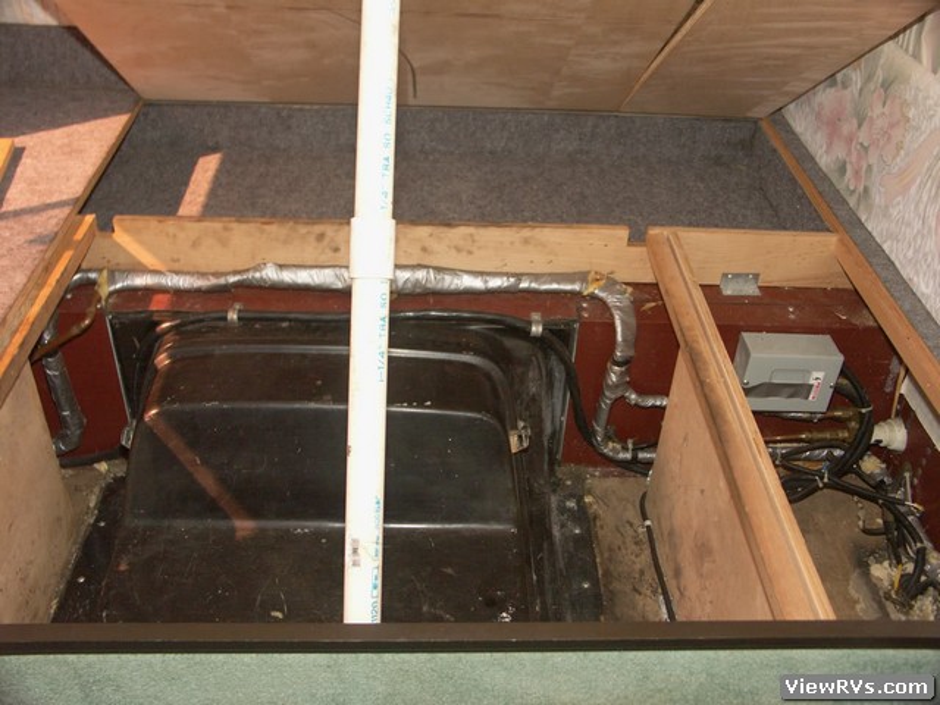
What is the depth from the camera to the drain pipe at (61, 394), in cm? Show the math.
Edge pixels: (51, 318), (74, 450)
True size across the line of sight ≈ 23.4 cm
Size in pixels = √((74 − 51)² + (450 − 318)²) = 134 px
Focal length ≈ 1060 px
Distance from the camera = focal length × true size ÷ size in pixels = 1060 × 23.4 ÷ 134 = 185.1 cm
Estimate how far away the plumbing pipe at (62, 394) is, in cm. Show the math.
Edge pixels: (53, 315), (74, 450)
True size across the line of sight ≈ 23.8 cm
Size in pixels = √((74 − 53)² + (450 − 315)²) = 137 px
Distance from the camera = focal length × true size ÷ size in pixels = 1060 × 23.8 ÷ 137 = 184.1 cm
